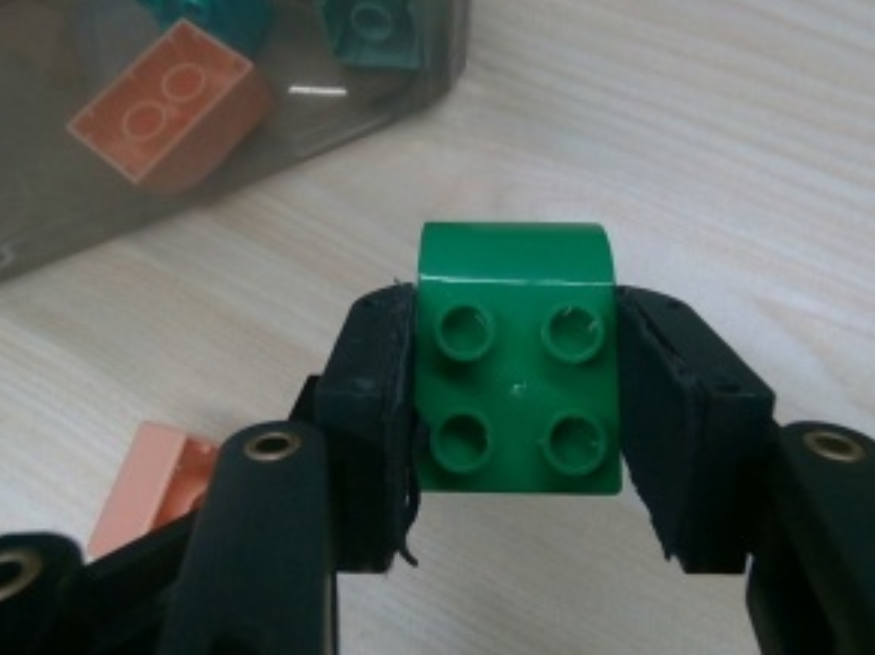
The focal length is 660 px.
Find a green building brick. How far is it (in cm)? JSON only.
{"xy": [515, 301], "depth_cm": 10.2}
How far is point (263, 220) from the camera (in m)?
0.205
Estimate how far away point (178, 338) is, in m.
0.192
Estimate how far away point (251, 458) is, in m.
0.068
